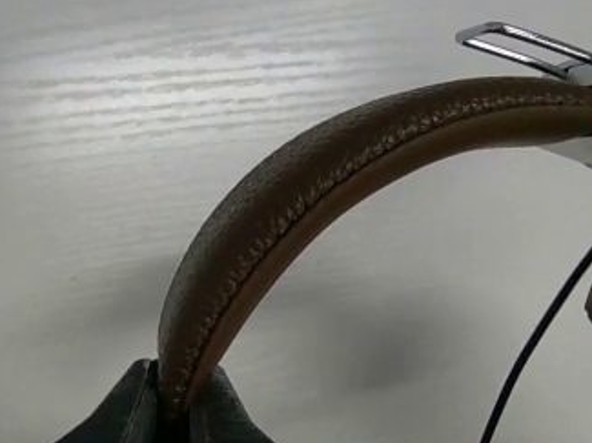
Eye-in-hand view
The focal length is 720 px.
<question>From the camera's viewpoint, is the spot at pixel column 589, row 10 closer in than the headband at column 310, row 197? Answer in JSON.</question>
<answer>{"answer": false}</answer>
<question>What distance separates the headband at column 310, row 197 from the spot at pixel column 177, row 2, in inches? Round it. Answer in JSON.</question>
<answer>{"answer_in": 6}</answer>
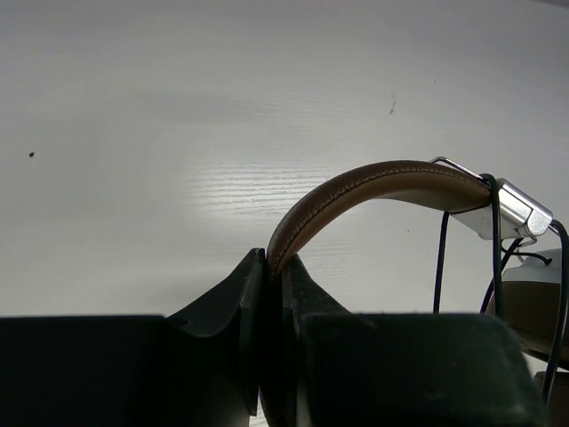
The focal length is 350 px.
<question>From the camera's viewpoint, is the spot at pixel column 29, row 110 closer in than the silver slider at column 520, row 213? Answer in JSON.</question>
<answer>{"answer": false}</answer>
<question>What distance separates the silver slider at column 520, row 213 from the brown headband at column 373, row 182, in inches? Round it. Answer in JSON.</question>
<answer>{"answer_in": 3}</answer>
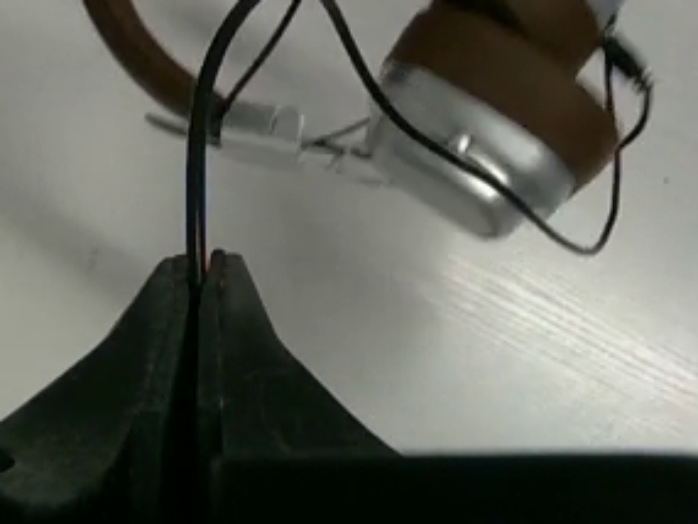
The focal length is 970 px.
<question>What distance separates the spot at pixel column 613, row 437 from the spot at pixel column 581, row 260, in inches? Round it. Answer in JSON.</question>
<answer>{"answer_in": 3}</answer>
